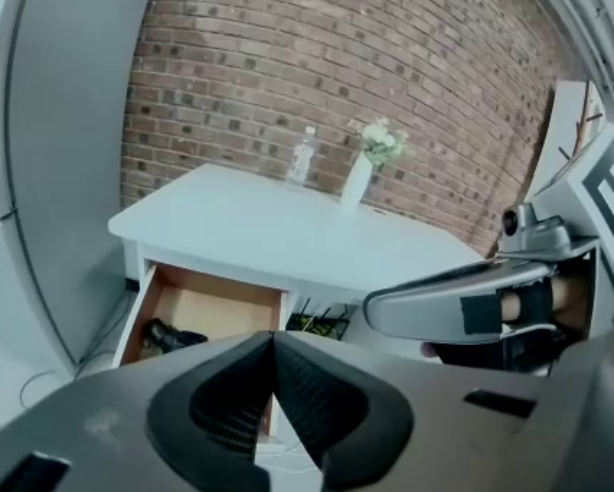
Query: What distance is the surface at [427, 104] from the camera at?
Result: The camera is 78.7 cm from the surface at [427, 104].
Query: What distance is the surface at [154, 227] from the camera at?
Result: The camera is 28.4 cm from the surface at [154, 227].
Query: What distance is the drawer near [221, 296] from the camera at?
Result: The camera is 48.7 cm from the drawer near [221, 296].
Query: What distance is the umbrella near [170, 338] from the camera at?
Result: The camera is 35.2 cm from the umbrella near [170, 338].
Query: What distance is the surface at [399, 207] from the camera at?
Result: The camera is 100.6 cm from the surface at [399, 207].
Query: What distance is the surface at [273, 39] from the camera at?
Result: The camera is 56.8 cm from the surface at [273, 39].
